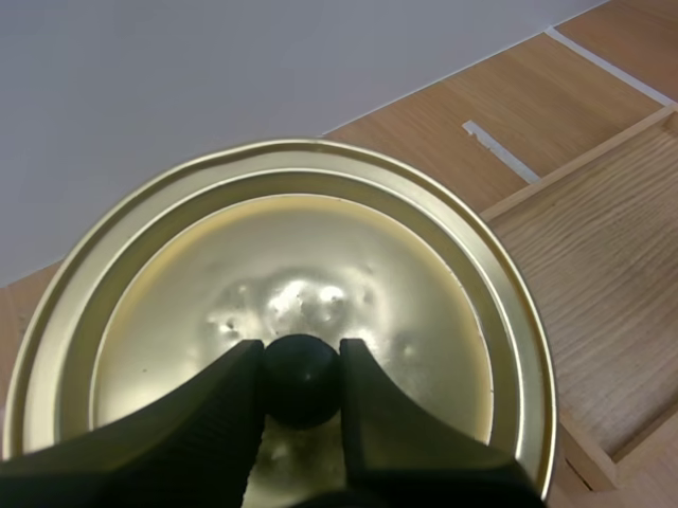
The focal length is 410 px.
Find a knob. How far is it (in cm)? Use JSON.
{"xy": [303, 383], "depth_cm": 10.7}
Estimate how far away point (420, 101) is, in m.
0.378
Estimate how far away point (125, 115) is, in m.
0.246
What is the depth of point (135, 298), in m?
0.139
